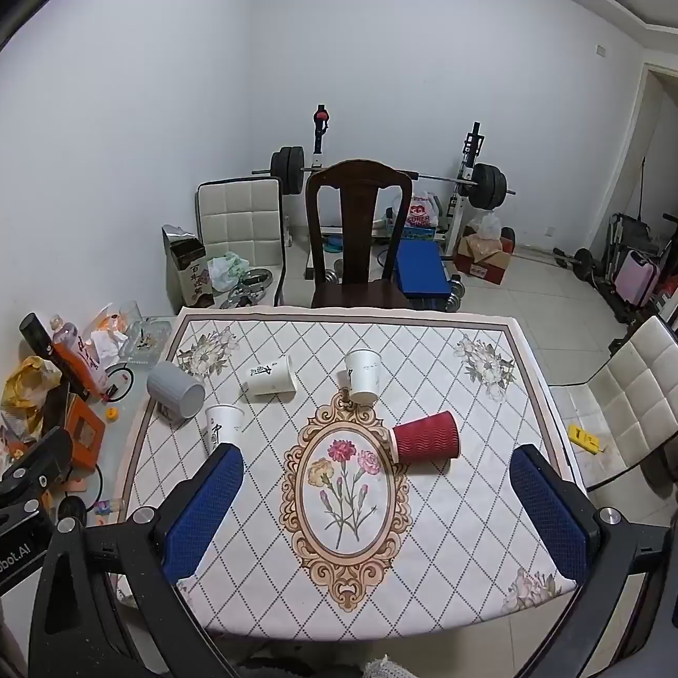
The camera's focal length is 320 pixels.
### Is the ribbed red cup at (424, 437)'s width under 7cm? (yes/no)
No.

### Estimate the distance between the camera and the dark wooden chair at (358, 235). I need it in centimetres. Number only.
124.9

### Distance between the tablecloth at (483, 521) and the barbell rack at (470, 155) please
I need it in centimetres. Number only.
207.9

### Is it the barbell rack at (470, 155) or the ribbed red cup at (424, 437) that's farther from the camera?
barbell rack

